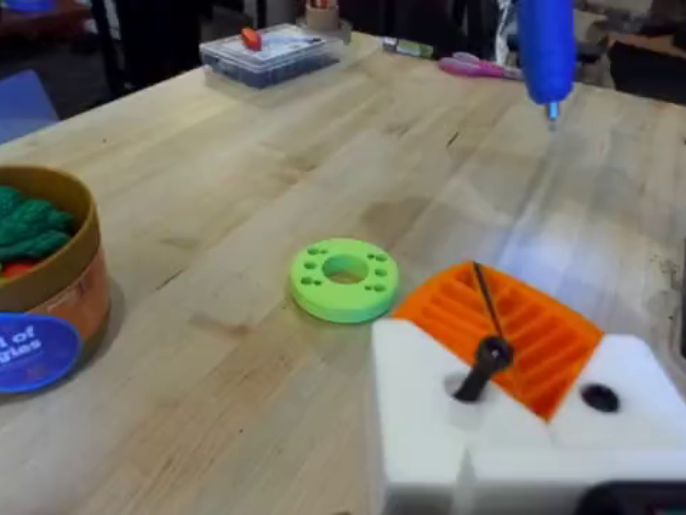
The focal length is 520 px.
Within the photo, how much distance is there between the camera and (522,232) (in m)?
0.512

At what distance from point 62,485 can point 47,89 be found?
3.048 meters

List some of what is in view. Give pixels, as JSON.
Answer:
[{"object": "screwdriver", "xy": [546, 42]}, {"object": "black screw", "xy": [482, 364]}]

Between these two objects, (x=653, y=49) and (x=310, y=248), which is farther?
(x=653, y=49)

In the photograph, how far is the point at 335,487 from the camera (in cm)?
29.7

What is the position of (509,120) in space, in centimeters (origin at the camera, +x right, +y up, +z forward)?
(23.2, 19.0, 72.5)

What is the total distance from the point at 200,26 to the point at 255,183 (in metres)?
2.499

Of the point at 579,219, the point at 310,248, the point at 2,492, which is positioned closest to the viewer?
the point at 2,492

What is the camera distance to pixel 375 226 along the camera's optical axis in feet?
1.653

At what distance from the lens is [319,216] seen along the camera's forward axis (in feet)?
1.678

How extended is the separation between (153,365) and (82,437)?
2.44 inches

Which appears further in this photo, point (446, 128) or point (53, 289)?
point (446, 128)

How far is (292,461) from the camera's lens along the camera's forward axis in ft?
1.010

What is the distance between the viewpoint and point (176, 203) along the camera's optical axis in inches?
20.29

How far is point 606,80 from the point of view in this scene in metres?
1.399

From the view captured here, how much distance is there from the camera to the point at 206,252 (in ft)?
1.506

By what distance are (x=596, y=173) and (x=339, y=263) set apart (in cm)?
36.9

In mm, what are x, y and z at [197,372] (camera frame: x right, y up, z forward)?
(-99, -78, 355)
